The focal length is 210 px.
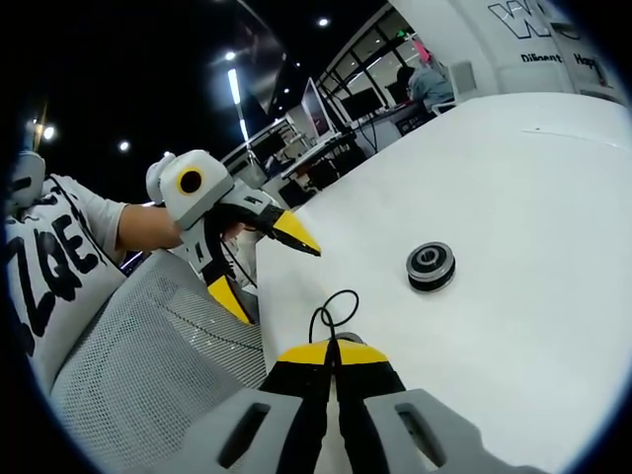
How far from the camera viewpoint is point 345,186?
51.8 centimetres

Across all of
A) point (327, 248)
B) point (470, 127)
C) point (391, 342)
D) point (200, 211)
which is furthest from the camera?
point (470, 127)

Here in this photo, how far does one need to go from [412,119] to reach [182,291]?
2163mm

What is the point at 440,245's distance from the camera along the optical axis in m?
0.158

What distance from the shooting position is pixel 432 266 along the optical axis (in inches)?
5.82

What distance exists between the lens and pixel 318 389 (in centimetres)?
6.0

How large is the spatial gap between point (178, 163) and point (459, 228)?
0.943 ft

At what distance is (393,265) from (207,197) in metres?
0.202

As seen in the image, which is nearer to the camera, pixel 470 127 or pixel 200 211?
pixel 200 211

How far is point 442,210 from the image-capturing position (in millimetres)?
219

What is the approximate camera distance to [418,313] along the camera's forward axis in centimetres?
14.3

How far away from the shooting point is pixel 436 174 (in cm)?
29.4

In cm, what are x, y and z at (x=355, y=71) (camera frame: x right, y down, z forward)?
(58.4, -324.6, 295.1)

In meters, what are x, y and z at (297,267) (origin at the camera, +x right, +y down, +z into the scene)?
(-0.042, 0.037, 0.318)

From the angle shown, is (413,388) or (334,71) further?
(334,71)

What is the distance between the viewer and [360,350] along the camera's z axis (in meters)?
0.090

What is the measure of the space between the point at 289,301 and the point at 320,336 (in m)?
0.086
